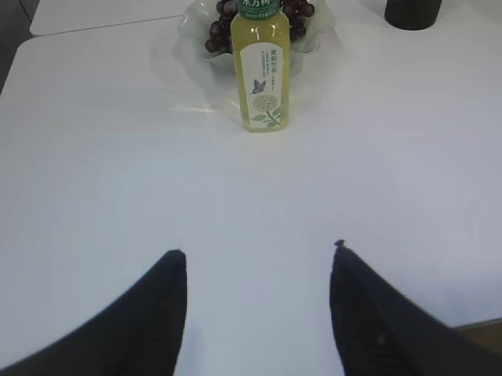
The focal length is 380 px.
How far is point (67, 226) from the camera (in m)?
0.418
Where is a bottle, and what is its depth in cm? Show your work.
Pixel: (260, 27)
Opposite edges: (235, 66), (289, 66)
Size in the image = 289 − 235 = 54 px
Actual size ≈ 5.7 cm
Distance from the camera = focal length × actual size ÷ size in the image = 380 × 5.7 ÷ 54 = 40.1 cm
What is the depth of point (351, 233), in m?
0.390
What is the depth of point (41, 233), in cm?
41.5
